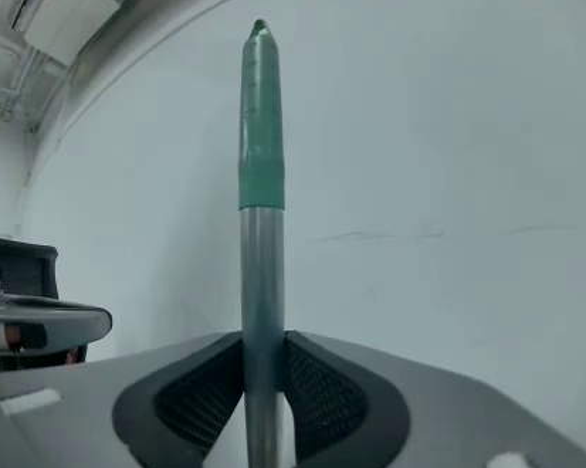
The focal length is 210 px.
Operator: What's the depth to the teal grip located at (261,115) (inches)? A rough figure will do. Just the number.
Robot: 4
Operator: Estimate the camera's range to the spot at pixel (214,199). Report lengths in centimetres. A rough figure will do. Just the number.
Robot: 42
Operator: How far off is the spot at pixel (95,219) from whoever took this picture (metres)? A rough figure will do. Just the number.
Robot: 0.60
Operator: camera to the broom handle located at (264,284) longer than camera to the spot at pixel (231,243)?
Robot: No
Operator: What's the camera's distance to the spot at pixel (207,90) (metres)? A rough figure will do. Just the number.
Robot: 0.48
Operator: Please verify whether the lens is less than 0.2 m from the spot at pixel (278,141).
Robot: Yes
